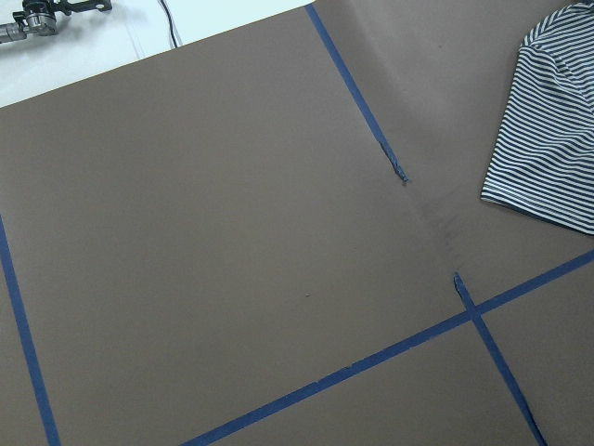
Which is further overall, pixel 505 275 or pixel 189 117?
pixel 189 117

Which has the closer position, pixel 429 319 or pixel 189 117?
pixel 429 319

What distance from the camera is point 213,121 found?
47.4 centimetres

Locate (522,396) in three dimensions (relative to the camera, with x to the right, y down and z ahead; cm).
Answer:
(21.1, 16.0, 40.4)

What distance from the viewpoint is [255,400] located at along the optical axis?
0.396 metres

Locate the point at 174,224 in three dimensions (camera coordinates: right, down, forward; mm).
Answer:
(-126, -1, 441)

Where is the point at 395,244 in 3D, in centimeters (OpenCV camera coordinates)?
(10.0, 2.0, 44.1)

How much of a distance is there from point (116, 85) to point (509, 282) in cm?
47.1

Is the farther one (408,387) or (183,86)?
(183,86)

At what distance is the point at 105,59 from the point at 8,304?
1.198 ft

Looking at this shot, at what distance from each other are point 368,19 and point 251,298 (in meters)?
0.358

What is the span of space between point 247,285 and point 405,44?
1.104 feet

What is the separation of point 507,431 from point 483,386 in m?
0.043

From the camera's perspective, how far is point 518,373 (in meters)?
0.410

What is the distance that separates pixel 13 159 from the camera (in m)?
0.455

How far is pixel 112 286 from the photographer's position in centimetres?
42.1

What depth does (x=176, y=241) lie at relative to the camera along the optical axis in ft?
1.430

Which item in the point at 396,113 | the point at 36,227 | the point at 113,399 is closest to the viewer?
the point at 113,399

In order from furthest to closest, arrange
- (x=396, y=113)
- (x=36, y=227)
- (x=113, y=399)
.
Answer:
(x=396, y=113), (x=36, y=227), (x=113, y=399)

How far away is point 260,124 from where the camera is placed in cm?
47.5

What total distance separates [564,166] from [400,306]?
0.245 meters

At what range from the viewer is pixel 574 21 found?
1.719 feet

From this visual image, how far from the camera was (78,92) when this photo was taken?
1.574ft
